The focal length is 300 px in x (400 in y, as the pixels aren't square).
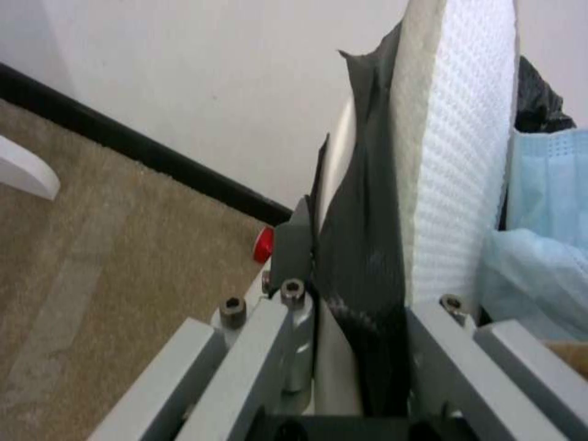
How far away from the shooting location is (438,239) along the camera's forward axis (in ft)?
0.359

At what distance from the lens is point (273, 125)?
48.0cm

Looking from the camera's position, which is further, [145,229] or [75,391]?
[145,229]

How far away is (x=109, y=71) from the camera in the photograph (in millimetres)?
439

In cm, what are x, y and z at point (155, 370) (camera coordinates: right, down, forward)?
(-3.1, 2.6, 6.7)

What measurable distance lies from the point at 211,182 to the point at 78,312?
0.841ft

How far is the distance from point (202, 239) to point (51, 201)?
0.228 m

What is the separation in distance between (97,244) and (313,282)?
1.549 ft

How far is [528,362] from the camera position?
0.220 ft

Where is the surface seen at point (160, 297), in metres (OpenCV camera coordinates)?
(-0.212, 0.095, 0.476)

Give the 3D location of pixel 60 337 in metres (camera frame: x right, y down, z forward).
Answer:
(-0.310, 0.119, 0.394)

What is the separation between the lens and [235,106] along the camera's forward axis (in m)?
0.463

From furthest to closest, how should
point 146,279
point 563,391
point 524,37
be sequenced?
point 146,279
point 524,37
point 563,391

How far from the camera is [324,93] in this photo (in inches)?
17.29

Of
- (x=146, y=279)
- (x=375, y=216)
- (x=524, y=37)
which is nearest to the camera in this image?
(x=375, y=216)

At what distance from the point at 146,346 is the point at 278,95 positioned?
34.2 centimetres

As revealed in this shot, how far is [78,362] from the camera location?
15.49 inches

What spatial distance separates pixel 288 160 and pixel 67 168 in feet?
1.171

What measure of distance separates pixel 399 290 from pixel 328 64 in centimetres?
36.6

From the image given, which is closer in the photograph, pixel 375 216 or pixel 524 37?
pixel 375 216

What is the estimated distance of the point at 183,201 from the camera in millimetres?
556

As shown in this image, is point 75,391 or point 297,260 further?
point 75,391

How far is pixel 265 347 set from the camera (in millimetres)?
72
